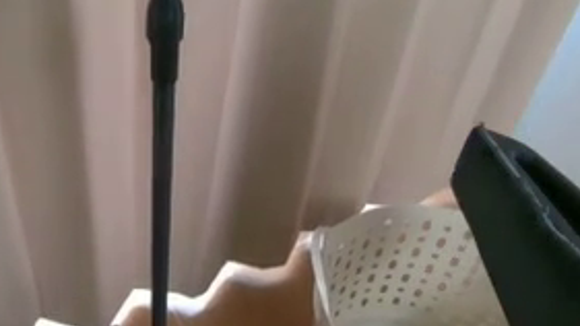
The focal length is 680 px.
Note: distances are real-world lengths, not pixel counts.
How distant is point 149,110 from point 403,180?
27.55 inches

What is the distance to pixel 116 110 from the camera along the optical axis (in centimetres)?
97.2

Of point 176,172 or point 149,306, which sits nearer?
point 176,172

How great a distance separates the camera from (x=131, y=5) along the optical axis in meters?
0.894

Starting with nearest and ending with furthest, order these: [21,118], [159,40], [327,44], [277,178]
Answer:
[159,40] → [21,118] → [327,44] → [277,178]

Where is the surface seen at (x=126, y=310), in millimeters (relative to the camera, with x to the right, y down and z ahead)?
(-328, 297, 1323)

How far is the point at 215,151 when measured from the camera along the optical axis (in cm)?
108.3

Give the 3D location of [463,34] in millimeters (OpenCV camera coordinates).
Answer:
(300, -229, 1289)

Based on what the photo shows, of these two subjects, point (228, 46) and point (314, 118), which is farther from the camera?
point (314, 118)

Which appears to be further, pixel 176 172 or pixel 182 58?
pixel 176 172

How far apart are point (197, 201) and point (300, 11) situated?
0.362 meters

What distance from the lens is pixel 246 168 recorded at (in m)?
1.227

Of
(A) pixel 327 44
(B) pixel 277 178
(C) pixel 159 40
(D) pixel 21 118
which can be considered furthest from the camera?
(B) pixel 277 178

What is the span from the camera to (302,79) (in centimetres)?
109.8

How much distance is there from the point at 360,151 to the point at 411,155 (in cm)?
17.0

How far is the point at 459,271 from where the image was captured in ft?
4.178

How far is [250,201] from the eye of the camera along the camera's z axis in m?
1.298

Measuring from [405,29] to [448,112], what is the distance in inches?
12.21

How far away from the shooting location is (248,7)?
3.082 ft

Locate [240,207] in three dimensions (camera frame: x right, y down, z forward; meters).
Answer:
(-0.098, 0.085, 1.302)

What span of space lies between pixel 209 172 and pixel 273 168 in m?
0.167

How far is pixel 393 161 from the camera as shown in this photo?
1.472 metres

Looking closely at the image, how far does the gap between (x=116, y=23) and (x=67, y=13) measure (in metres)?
0.115
